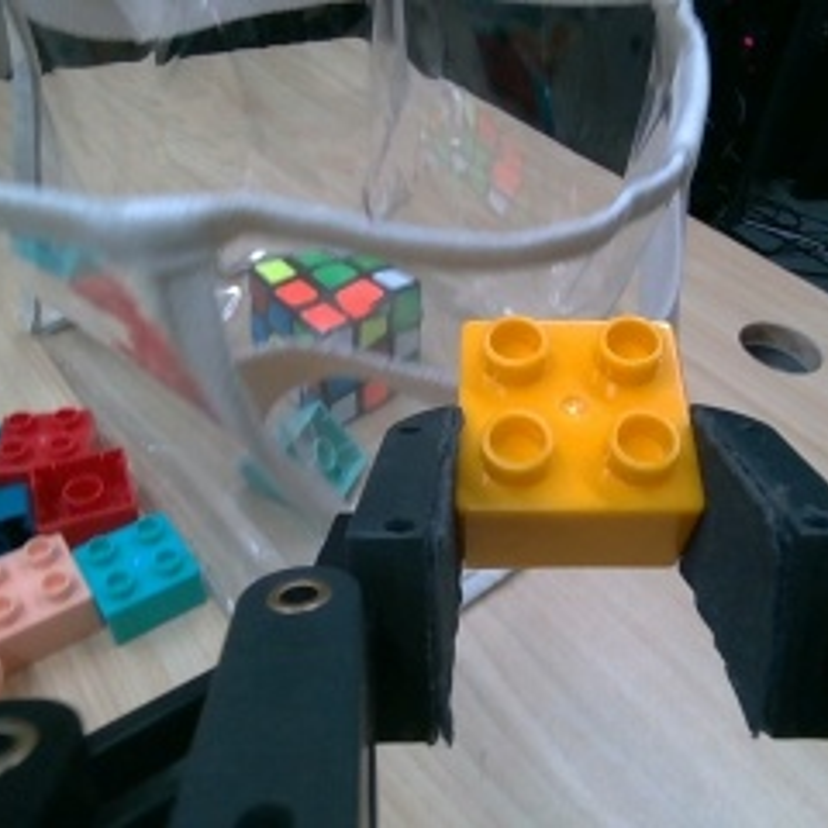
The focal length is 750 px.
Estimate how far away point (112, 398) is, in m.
0.33
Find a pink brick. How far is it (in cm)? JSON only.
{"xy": [25, 591], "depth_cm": 23.9}
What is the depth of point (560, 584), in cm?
29.3
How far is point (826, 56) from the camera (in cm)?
191.5
